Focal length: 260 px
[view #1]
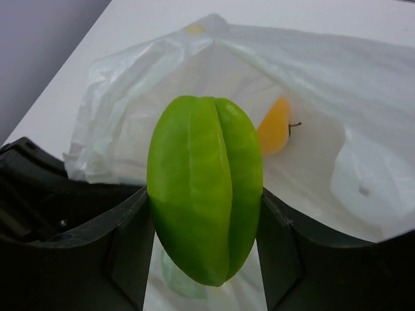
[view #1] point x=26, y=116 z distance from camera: 54.3 cm
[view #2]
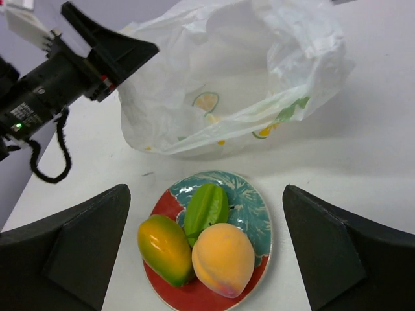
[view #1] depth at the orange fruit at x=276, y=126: 25.6 cm
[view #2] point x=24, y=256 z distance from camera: 6.6 cm
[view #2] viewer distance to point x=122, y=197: 13.1 cm
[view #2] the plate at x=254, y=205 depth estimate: 36.9 cm
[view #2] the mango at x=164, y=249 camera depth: 34.1 cm
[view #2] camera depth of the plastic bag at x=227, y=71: 52.7 cm
